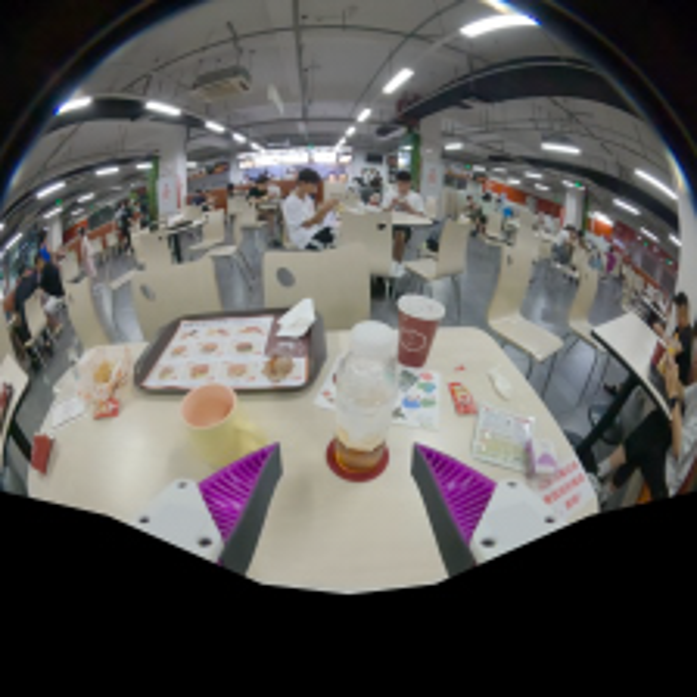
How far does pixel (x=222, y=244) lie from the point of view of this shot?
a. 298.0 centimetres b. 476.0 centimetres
a. 298.0 centimetres
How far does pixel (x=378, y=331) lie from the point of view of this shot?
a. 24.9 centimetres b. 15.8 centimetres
a. 24.9 centimetres
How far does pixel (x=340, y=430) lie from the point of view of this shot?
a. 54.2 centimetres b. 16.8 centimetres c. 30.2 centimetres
c. 30.2 centimetres
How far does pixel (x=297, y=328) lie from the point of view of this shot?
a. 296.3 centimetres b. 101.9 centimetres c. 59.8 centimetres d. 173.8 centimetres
c. 59.8 centimetres
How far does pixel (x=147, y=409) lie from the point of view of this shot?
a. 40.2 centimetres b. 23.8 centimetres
a. 40.2 centimetres
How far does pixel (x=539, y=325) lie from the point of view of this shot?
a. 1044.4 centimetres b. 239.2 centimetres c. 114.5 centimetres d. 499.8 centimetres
b. 239.2 centimetres
